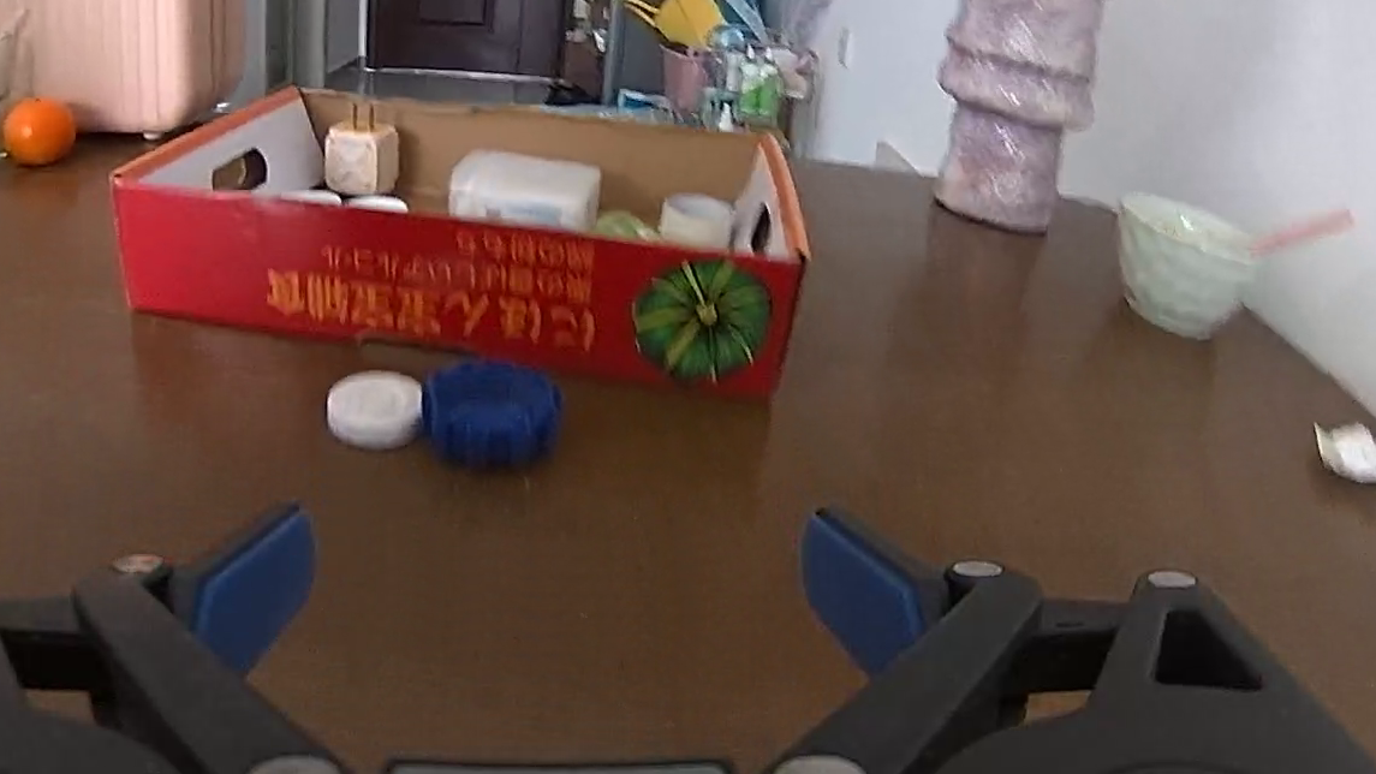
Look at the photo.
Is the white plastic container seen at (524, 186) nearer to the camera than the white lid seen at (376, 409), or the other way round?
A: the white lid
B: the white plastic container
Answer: A
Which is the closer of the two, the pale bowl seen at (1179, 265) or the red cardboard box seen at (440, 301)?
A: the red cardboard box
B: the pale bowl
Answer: A
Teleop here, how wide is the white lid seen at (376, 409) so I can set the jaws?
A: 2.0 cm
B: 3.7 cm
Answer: B
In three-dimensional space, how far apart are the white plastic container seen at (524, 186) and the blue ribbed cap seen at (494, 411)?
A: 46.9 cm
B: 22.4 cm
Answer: B
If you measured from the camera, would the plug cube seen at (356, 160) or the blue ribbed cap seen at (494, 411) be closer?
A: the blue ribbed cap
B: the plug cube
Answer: A
